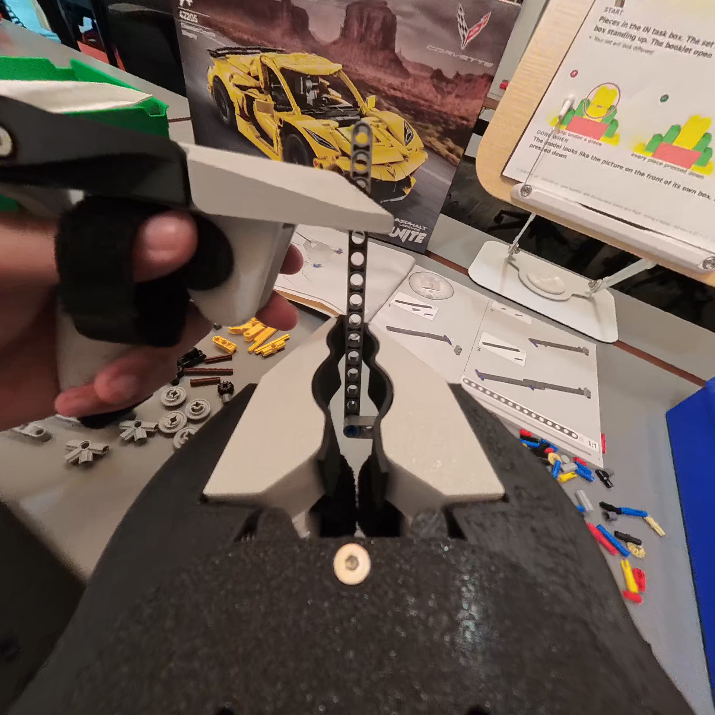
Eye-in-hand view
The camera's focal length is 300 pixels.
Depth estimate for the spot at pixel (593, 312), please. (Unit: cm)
46 cm.
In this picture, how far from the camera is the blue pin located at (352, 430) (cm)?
14 cm.
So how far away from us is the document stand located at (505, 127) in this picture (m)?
0.35 m.
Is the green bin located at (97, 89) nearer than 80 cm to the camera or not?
Yes.
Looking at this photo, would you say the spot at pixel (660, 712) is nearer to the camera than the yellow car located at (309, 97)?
Yes.
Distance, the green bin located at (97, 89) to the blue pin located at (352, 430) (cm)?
50 cm.
